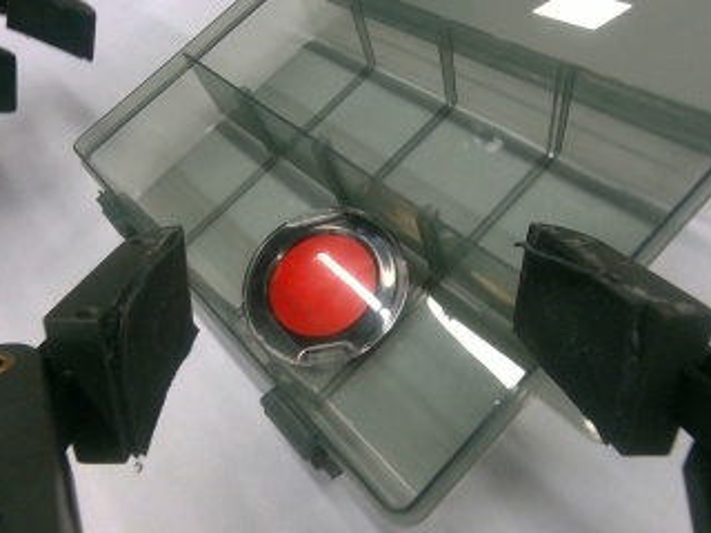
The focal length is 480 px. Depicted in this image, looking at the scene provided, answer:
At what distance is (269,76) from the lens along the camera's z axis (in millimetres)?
249

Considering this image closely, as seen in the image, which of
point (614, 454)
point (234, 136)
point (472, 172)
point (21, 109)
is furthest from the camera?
point (21, 109)

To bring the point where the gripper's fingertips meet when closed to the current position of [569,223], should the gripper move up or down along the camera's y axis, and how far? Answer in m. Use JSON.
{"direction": "up", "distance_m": 0.023}

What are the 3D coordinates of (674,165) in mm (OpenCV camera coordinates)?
(102, -32, 162)

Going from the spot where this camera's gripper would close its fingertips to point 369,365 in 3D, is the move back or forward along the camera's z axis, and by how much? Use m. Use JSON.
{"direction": "forward", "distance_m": 0.052}

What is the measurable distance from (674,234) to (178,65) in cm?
19.6

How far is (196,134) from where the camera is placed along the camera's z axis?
0.236 meters

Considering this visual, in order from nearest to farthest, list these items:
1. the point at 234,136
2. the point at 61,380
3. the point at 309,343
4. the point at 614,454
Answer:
the point at 61,380, the point at 614,454, the point at 309,343, the point at 234,136

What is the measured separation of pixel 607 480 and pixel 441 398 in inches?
1.91

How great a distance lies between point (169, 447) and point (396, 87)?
178 mm

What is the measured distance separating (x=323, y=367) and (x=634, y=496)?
9.6 cm

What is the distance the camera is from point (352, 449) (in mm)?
154

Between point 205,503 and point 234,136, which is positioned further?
point 234,136

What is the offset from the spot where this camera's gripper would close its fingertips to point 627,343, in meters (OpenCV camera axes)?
(0.039, 0.002, -0.040)

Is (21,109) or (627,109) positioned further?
(21,109)

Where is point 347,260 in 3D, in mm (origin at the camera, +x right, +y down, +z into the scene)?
(-3, -2, 175)

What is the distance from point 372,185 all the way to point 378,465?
0.088 metres

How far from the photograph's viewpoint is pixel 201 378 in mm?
179

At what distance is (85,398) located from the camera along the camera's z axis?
0.065m

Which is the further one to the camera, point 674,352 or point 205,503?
point 205,503

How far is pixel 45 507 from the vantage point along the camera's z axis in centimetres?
4.4

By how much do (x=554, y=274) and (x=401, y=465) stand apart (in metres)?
0.088

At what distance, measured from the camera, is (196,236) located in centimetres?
21.0

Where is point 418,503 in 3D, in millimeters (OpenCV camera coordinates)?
(14, 53, 108)

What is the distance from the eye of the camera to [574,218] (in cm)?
17.1

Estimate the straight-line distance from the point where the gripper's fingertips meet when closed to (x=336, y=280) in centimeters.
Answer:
6.1

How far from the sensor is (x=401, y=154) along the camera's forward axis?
0.203 metres
